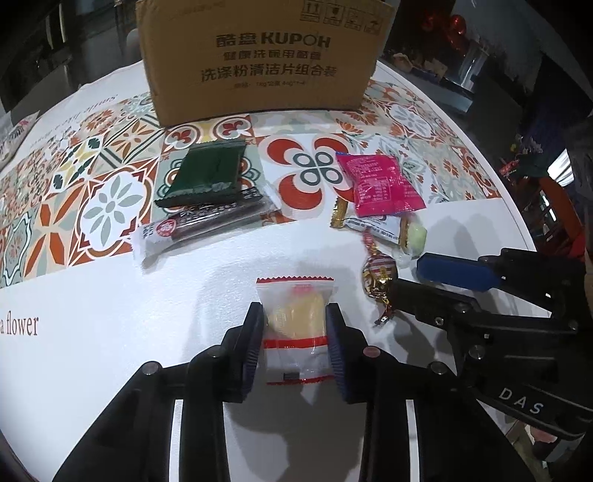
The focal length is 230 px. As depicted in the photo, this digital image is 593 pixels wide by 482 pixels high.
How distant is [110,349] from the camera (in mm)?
103

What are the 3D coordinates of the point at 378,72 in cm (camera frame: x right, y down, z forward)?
(18.3, -38.8, 35.2)

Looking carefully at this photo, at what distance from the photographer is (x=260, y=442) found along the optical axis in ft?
0.32

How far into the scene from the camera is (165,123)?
182mm

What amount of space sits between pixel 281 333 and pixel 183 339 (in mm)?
59

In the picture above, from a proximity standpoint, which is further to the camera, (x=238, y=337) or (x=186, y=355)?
(x=186, y=355)

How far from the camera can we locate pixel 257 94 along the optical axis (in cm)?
18.8

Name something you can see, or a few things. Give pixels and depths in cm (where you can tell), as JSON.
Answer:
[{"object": "cardboard box", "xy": [259, 56]}, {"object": "yellow cake", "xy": [297, 315], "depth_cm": 11.8}, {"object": "dark green packet", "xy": [208, 172], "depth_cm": 14.2}]

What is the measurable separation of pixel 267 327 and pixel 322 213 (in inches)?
3.54

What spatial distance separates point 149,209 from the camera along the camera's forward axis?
0.15m

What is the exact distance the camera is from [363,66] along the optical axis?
0.573 ft

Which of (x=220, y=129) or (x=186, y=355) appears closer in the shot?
(x=186, y=355)

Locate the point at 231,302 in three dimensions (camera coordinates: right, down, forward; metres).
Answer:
(-0.037, 0.030, 0.130)

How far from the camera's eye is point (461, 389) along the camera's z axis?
50mm

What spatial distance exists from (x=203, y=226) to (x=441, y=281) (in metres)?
0.16

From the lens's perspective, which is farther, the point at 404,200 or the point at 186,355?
the point at 404,200

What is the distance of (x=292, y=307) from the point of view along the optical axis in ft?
0.39

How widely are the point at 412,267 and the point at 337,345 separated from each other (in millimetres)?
100
